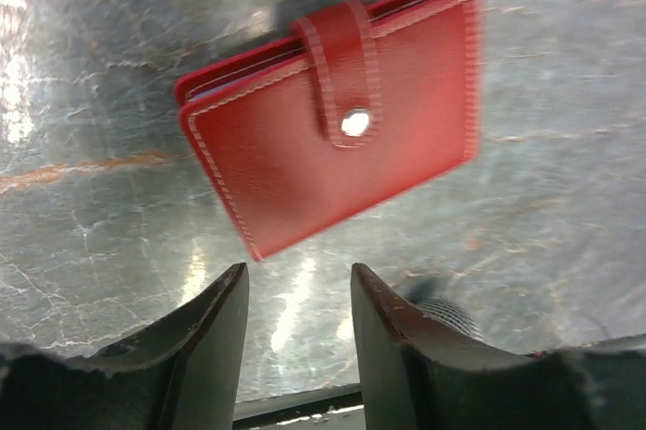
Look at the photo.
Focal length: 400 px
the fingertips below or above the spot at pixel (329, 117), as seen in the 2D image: Below
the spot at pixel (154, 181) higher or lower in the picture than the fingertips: Higher
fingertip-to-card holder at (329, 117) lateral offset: Right 0.010 metres
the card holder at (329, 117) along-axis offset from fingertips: 0.028 metres
